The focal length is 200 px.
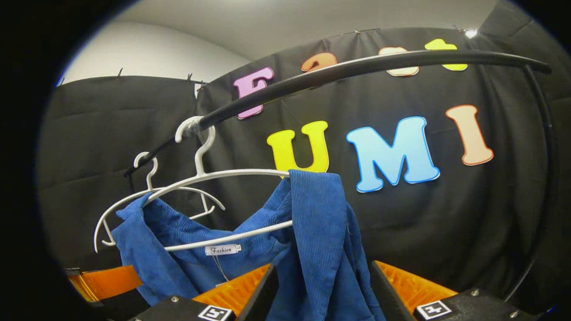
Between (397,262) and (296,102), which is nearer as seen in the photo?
(397,262)

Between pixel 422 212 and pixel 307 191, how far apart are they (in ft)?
2.07

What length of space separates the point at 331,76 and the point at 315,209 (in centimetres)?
17.4

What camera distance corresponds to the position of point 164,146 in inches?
10.96

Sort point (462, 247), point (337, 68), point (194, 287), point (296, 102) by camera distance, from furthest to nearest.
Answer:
point (296, 102) → point (462, 247) → point (194, 287) → point (337, 68)

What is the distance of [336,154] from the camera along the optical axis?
78.7cm

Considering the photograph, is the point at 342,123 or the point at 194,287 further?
the point at 342,123

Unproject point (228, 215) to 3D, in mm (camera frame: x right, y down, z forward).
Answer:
(-342, 350, 1042)

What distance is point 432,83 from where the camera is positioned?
1.953ft

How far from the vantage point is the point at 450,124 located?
55.2 cm

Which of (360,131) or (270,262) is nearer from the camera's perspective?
(270,262)

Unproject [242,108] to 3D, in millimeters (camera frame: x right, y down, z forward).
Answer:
(-46, -61, 191)

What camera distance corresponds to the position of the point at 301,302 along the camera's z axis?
0.23 metres

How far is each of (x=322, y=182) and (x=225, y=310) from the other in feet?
0.69

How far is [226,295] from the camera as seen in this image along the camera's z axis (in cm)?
8.4

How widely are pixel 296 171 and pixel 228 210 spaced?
915 millimetres

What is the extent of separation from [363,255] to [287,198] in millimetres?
164

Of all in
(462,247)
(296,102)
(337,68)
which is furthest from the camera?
(296,102)

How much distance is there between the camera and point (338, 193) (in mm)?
246

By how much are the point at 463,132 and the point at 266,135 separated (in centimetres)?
91.5

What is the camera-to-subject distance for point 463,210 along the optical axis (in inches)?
19.43

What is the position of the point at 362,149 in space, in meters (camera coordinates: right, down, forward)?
(0.306, -0.057, 0.734)

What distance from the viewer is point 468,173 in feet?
1.64
